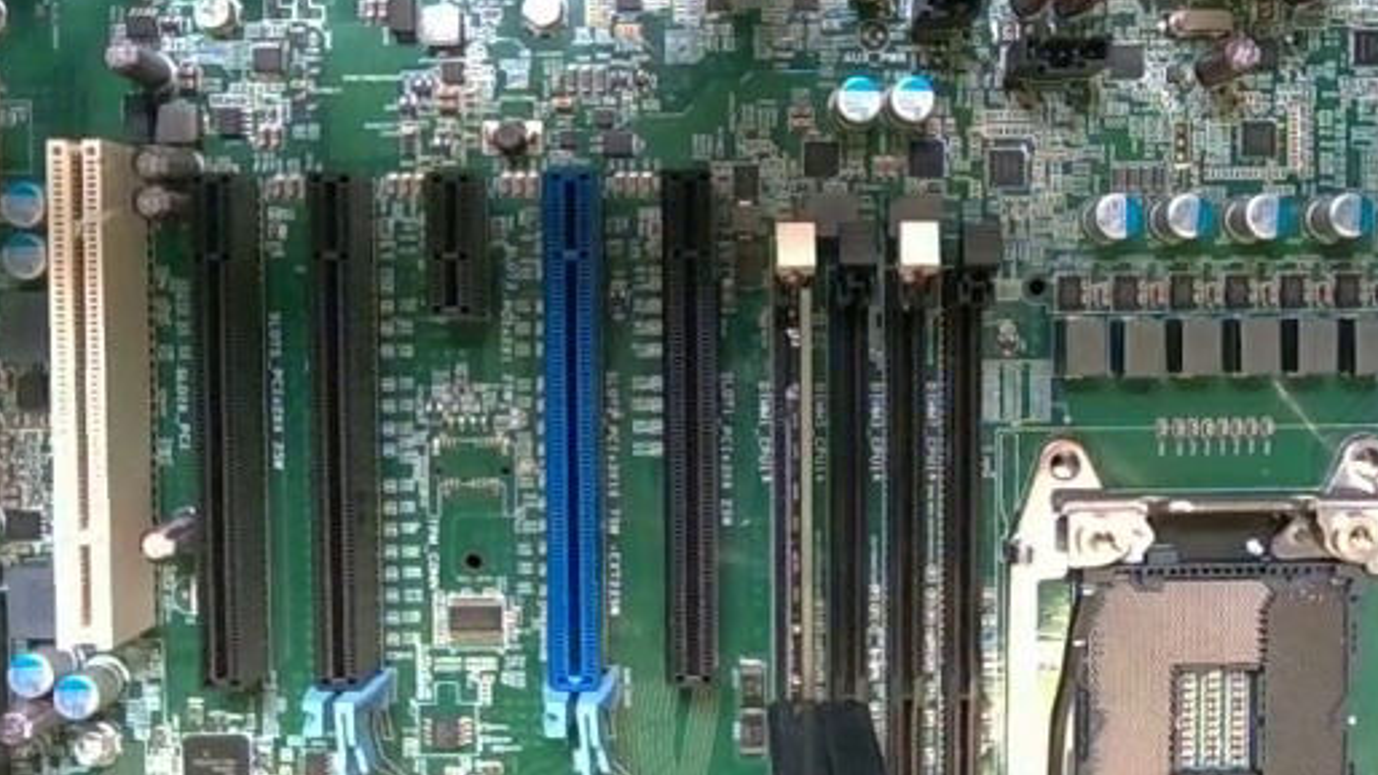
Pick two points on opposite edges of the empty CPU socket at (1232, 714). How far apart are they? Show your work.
Physical size ≈ 4.9 cm
Edges: (1080, 713), (1345, 716)
Size in pixels = √((1345 − 1080)² + (716 − 713)²) = 265 px
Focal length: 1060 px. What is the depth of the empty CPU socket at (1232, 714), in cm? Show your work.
Depth = focal length × physical size ÷ size in pixels = 1060 × 4.9 ÷ 265 = 19.6 cm
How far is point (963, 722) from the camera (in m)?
0.191
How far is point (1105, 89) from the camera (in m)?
0.191
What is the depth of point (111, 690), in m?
0.187
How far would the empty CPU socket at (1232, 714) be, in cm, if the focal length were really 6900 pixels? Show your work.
Depth = focal length × physical size ÷ size in pixels = 6900 × 4.9 ÷ 265 = 127.6 cm
